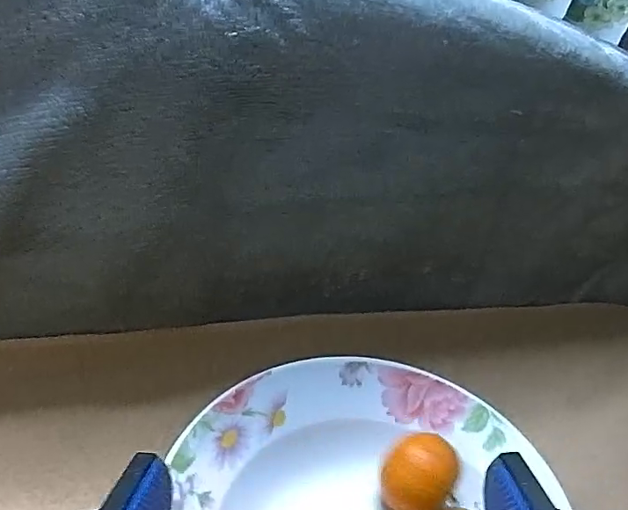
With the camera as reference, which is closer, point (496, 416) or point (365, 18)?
point (365, 18)

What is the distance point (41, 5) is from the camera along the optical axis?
0.146 m

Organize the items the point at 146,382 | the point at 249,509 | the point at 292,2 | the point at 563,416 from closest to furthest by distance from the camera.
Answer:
the point at 292,2
the point at 249,509
the point at 146,382
the point at 563,416

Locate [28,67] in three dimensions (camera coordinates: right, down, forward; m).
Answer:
(-0.093, -0.064, 0.153)

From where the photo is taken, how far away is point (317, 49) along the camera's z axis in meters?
0.187

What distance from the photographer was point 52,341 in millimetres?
221

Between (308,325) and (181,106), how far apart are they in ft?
0.455

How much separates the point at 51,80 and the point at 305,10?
0.293ft

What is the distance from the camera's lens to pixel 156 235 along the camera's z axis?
20.6 cm

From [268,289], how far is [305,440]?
0.238ft

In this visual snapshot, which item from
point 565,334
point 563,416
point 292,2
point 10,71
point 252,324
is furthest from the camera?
point 565,334

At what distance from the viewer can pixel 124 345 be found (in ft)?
0.768

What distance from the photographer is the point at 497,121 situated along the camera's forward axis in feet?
0.778

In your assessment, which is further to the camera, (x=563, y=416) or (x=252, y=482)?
(x=563, y=416)

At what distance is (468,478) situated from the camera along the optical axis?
22.7 cm

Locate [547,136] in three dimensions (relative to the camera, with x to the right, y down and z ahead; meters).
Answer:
(0.117, -0.063, 0.253)

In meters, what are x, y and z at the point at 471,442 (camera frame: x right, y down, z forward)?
(0.074, 0.087, 0.235)

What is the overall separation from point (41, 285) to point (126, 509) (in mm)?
134

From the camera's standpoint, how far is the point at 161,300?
0.230 metres

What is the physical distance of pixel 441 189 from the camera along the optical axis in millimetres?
254

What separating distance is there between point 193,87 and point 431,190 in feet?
0.413

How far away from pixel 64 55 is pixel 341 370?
0.568 ft
